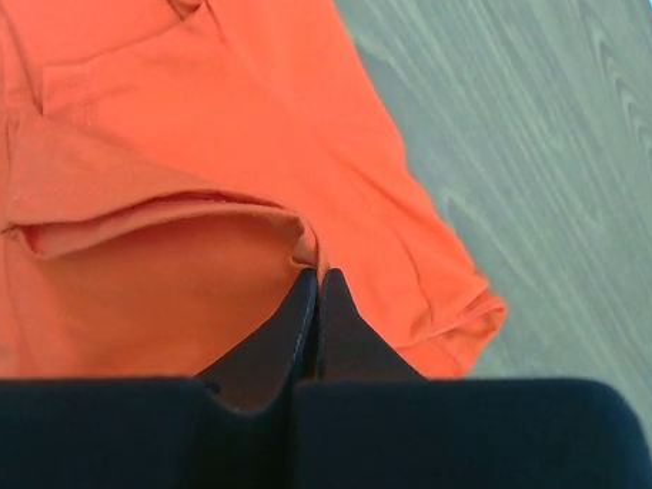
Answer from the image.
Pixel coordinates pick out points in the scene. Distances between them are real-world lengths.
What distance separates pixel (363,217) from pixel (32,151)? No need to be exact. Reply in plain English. The segment joining pixel (363,217) and pixel (32,151) has a length of 159 mm.
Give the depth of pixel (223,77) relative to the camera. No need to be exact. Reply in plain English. Measured from the camera, pixel (223,77) is 271 mm away.
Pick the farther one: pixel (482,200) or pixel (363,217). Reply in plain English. Depth comparison of pixel (482,200) and pixel (363,217): the farther is pixel (482,200).
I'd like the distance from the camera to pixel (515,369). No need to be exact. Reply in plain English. Relative to the camera, pixel (515,369) sits at a depth of 373 mm.
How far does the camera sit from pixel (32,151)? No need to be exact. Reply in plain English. From where the picture was taken, pixel (32,151) is about 235 mm away.
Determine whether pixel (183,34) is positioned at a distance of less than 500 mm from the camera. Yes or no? Yes.
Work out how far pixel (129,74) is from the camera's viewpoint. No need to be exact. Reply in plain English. The estimated depth of pixel (129,74) from the camera is 258 mm.
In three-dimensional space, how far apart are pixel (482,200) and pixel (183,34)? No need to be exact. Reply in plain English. The direct distance between pixel (482,200) and pixel (183,34) works out to 203 mm.
